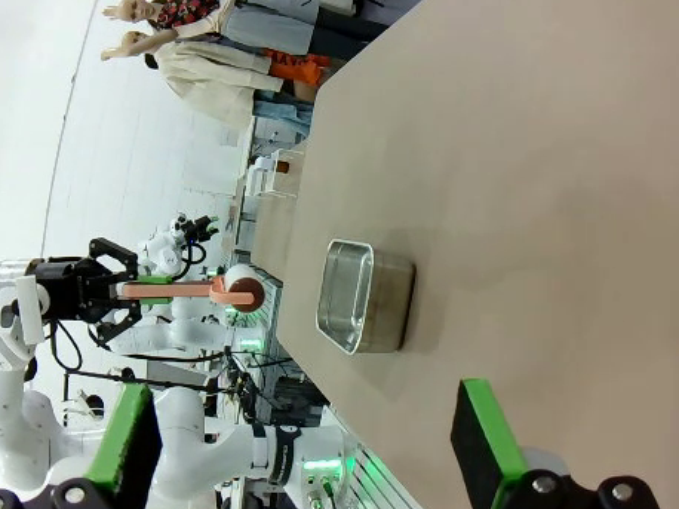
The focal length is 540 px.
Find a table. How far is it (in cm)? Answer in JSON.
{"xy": [552, 109], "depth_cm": 39.2}
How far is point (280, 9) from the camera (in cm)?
229.0
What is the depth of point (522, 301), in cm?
39.9
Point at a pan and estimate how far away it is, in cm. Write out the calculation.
Position in the image: (368, 297)
Opposite edges: (355, 353), (373, 248)
Span in pixels = sqrt((373 - 355)**2 + (353 - 248)**2) = 107 px
Physical span ~ 11.6 cm
Depth = focal length * physical span / span in pixels = 540 * 11.6 / 107 = 58.5 cm
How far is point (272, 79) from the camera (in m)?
2.974
